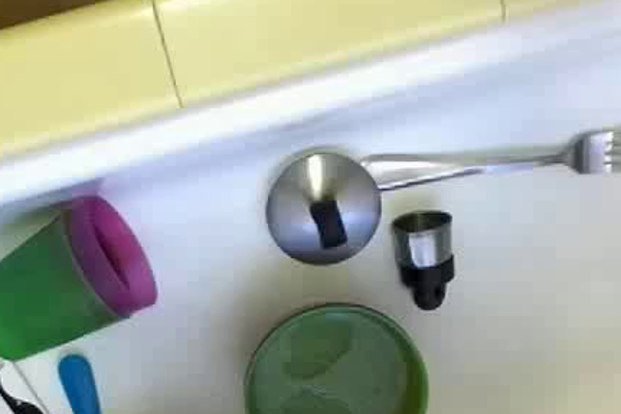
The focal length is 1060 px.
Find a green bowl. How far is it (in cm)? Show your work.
Position in the image: (334, 393)
Edge pixels: (244, 392), (428, 392)
Size in pixels = 428 − 244 = 184 px
Physical size ≈ 12.0 cm
Distance = focal length × physical size / size in pixels = 1060 × 12.0 / 184 = 69.1 cm
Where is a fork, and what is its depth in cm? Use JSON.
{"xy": [608, 152], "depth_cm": 66.6}
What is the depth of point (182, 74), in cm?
47.4
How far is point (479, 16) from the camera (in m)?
0.47
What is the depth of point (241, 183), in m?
0.67
